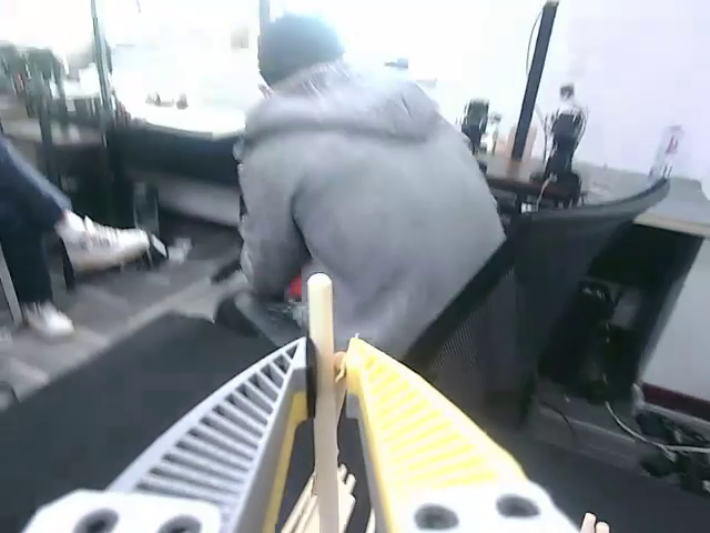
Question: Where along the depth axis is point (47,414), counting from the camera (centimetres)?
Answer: Approximately 48.8 centimetres.

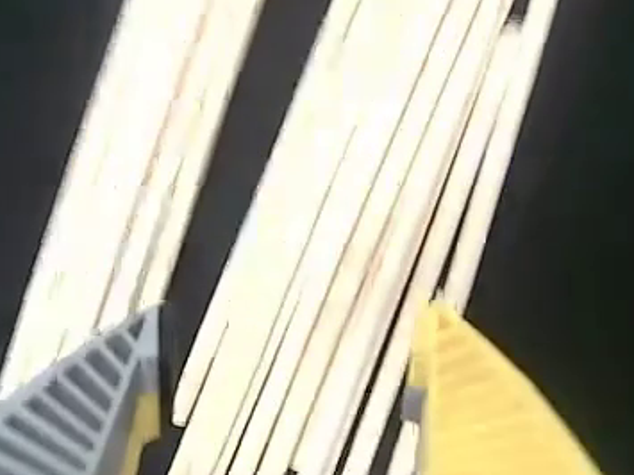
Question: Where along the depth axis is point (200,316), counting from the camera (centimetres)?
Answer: Approximately 19.5 centimetres.

